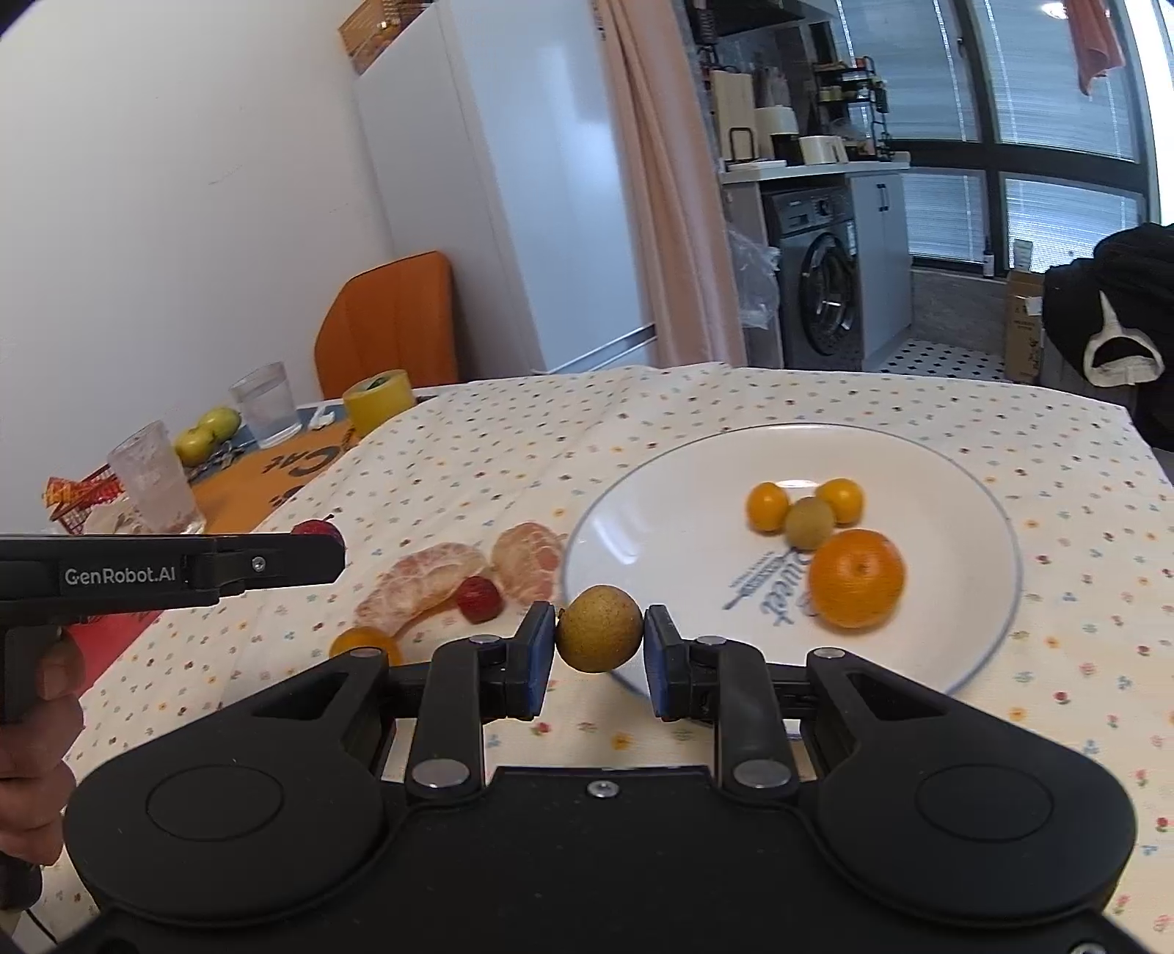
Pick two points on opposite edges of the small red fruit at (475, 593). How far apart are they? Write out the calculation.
True span ≈ 2.4 cm
Edges: (468, 578), (488, 620)
Span in the image = √((488 - 468)² + (620 - 578)²) = 47 px
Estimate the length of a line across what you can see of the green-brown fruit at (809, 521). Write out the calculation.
True span ≈ 2.7 cm
Edges: (803, 549), (816, 497)
Span in the image = √((816 - 803)² + (549 - 497)²) = 54 px
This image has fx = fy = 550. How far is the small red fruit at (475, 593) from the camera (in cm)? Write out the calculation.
Depth = focal length × true span / span in the image = 550 × 2.4 / 47 = 28.1 cm
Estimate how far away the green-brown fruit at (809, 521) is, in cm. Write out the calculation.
Depth = focal length × true span / span in the image = 550 × 2.7 / 54 = 27.5 cm
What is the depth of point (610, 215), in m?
1.087
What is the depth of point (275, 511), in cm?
44.4
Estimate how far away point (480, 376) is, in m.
1.231
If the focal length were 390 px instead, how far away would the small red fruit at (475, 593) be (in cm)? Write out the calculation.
Depth = focal length × true span / span in the image = 390 × 2.4 / 47 = 19.9 cm
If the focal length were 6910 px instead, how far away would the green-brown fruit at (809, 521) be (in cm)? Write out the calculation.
Depth = focal length × true span / span in the image = 6910 × 2.7 / 54 = 345.5 cm
